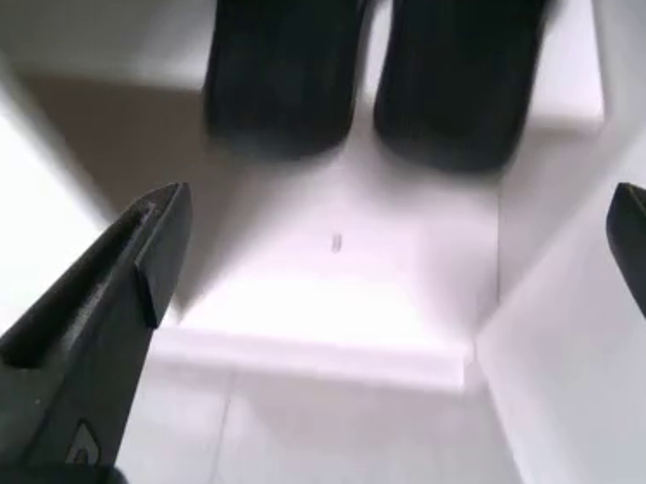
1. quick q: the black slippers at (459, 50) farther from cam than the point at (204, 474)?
Nope
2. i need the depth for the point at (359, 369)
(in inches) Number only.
15.2
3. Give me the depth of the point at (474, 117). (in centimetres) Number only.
21.8
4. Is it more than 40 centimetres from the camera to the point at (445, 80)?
Nope
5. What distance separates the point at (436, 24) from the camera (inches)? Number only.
8.6
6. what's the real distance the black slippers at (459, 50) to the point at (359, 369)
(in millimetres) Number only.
236
